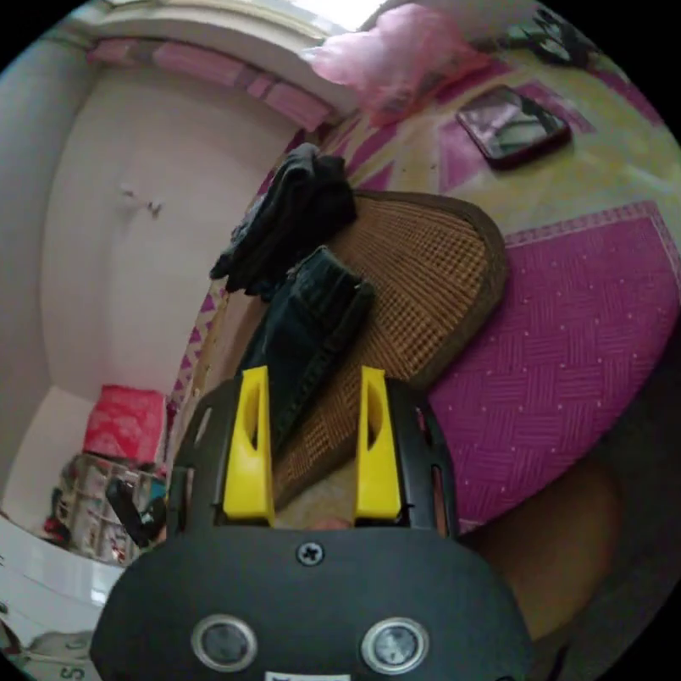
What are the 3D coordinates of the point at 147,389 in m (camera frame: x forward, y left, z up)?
(2.432, 2.451, -0.561)

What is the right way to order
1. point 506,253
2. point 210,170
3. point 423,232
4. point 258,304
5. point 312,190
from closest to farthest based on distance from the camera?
point 506,253 → point 423,232 → point 312,190 → point 258,304 → point 210,170

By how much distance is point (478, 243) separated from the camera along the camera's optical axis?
0.194m

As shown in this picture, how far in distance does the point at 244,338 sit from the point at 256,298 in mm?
159

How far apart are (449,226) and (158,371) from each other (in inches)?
123.49

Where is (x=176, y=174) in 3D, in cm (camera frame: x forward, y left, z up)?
(144.2, 128.0, 141.7)

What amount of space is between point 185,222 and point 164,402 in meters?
2.158

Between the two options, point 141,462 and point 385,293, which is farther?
point 141,462

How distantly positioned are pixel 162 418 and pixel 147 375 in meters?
0.555

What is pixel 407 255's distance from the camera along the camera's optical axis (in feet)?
0.885

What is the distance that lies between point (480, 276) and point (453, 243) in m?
0.055

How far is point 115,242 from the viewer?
4.997ft

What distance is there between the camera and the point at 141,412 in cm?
224.0

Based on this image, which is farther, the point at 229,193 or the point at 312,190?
the point at 229,193

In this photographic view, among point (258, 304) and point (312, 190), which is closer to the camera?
point (312, 190)

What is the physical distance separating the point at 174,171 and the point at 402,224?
2193mm

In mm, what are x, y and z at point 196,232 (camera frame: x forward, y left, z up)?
(1754, 1207, 964)

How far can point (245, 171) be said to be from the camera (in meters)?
1.613

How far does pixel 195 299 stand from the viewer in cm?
206.3

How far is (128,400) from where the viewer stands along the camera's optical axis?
87.74 inches

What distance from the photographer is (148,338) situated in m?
2.115

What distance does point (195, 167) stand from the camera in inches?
57.76

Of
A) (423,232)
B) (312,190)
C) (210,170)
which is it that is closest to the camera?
(423,232)
